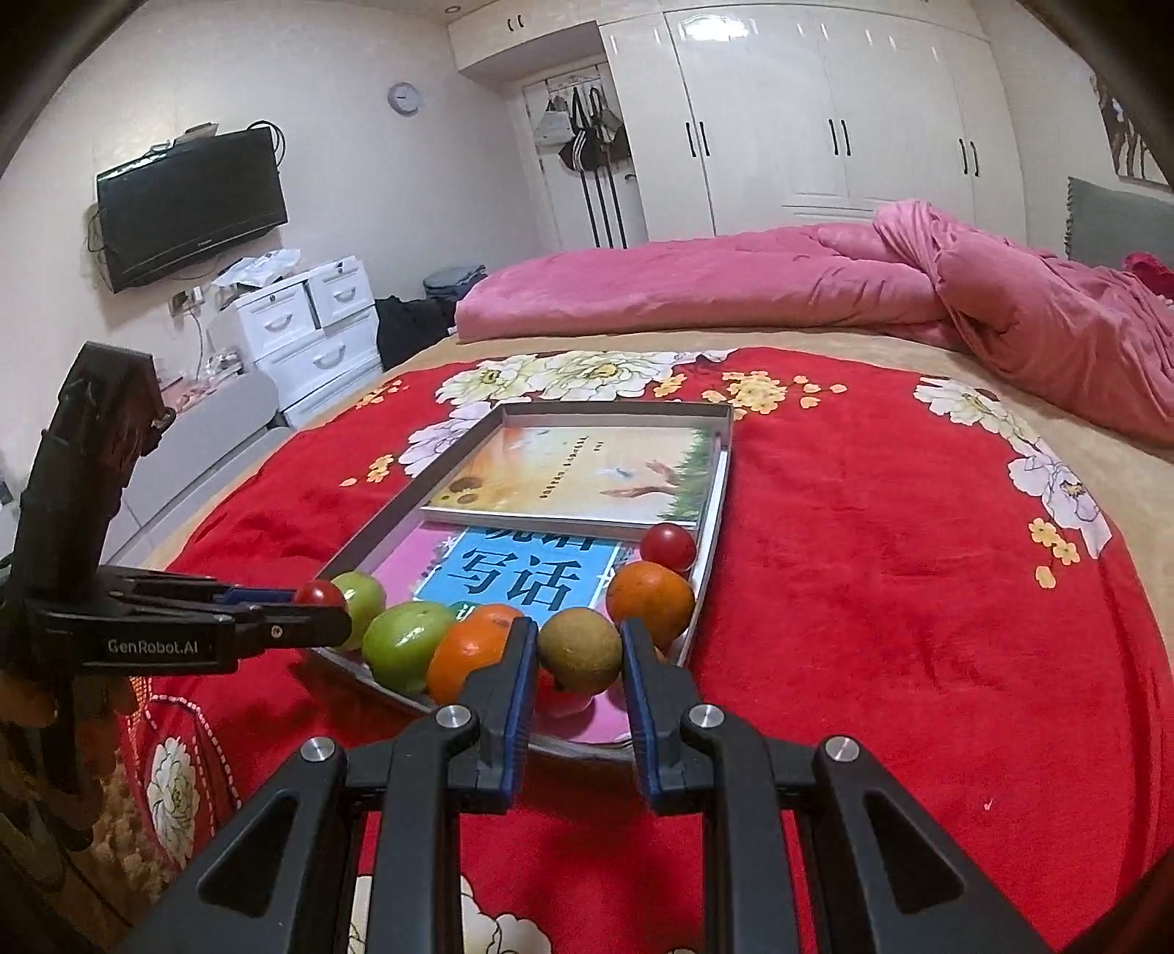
If a fog effect that thickens with distance were added to this image, which of the small tan round fruit at (580, 647) or the cherry tomato at (320, 591) would look more washed out?
The cherry tomato.
Which is horizontally closer to the image's right edge, the small tan round fruit at (580, 647) or the cherry tomato at (320, 591)?
The small tan round fruit.
Putting the small tan round fruit at (580, 647) into the spot the cherry tomato at (320, 591) currently occupies means moving it which way in the image, left or right?
Left.
